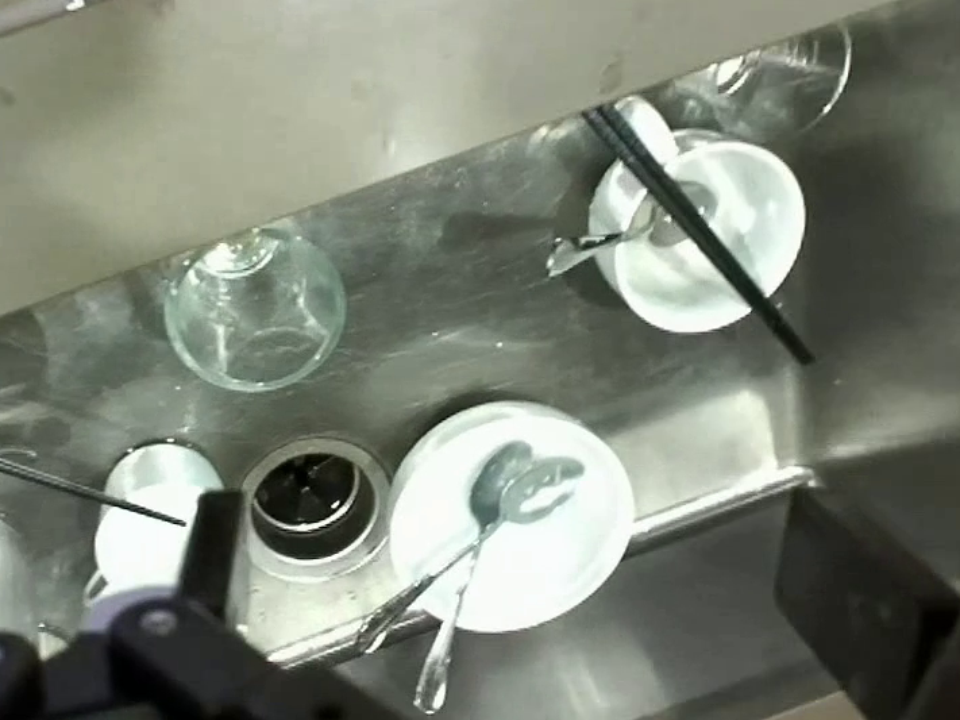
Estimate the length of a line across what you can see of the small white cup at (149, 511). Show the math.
Real size ≈ 10.2 cm
Endpoints: (112, 590), (181, 446)
Apparent size = √((181 - 112)² + (590 - 446)²) = 160 px
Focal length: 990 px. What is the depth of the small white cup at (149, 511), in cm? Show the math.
Depth = focal length · real size / apparent size = 990 · 10.2 / 160 = 63.1 cm
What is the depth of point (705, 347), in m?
0.672
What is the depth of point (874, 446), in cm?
66.2
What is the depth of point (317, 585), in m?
0.730
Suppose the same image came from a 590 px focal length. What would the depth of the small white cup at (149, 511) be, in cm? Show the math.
Depth = focal length · real size / apparent size = 590 · 10.2 / 160 = 37.6 cm
